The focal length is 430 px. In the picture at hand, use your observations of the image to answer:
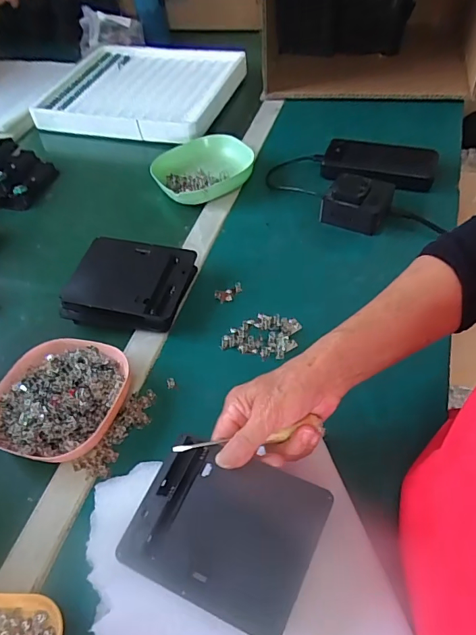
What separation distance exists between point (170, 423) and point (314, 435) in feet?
0.486

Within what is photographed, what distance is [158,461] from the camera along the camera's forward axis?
0.374 meters

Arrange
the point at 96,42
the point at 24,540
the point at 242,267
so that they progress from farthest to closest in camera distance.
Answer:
the point at 96,42
the point at 242,267
the point at 24,540

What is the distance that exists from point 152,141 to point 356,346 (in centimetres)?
60.1

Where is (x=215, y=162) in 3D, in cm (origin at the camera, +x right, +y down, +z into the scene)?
(-3.6, -23.0, 73.6)

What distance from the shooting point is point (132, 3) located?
1067 millimetres

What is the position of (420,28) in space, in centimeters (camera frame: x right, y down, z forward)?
(35.4, -54.6, 98.4)

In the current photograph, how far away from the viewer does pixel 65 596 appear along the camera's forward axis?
30.3 cm

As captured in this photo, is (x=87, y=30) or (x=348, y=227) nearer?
(x=348, y=227)

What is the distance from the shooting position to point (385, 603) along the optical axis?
0.288 m

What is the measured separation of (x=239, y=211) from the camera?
0.642 metres

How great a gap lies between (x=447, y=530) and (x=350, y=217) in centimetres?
42.8

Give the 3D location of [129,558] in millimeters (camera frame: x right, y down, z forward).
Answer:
(-81, 179, 293)

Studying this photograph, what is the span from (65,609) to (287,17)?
0.990 m

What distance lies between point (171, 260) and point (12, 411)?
9.80 inches

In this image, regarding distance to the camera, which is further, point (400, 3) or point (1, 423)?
point (400, 3)

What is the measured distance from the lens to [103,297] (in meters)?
0.498

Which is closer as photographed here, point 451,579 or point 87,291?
point 451,579

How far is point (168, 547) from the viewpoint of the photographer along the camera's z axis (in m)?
0.296

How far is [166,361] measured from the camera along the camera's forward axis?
46.9cm

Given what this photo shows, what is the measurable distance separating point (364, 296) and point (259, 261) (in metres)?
0.139

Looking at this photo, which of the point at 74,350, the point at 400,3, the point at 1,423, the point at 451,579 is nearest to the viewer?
the point at 451,579

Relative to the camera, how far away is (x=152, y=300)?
499 mm
